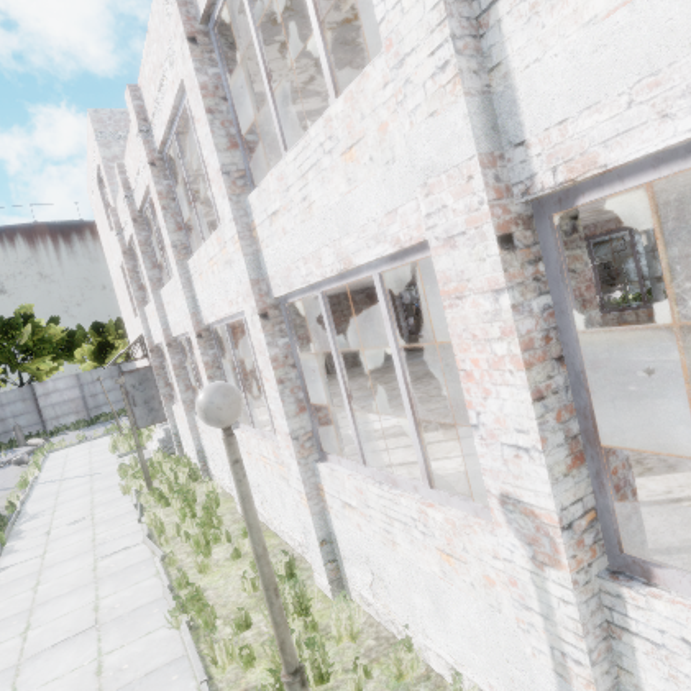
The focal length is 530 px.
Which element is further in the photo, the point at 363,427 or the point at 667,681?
the point at 363,427

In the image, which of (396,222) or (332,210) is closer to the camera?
(396,222)

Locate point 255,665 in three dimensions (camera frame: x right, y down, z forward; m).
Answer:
(-1.02, 3.71, 6.23)

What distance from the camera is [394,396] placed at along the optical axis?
1383 centimetres

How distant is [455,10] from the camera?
107 inches

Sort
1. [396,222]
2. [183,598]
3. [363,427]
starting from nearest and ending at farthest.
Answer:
[396,222], [183,598], [363,427]

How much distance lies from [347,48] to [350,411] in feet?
20.6

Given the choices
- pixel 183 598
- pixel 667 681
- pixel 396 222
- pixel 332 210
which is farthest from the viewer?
pixel 183 598

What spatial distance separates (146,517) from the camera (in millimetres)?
12248

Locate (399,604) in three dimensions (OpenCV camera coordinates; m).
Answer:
(0.61, 2.80, 5.68)

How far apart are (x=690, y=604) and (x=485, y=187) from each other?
239 centimetres

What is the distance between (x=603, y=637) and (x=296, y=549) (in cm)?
661

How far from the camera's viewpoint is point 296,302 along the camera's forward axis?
7065 mm

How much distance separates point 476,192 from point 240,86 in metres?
5.19

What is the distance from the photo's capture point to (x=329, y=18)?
7.66m

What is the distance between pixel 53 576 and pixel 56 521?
15.2 feet

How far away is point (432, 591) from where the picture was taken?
491 centimetres

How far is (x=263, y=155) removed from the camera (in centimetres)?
695

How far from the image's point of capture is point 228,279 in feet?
27.6

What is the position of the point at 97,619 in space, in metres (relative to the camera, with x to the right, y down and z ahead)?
(-3.78, 4.23, 8.51)

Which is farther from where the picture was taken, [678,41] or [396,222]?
[396,222]

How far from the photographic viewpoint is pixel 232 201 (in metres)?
6.76

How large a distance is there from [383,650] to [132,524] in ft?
29.4
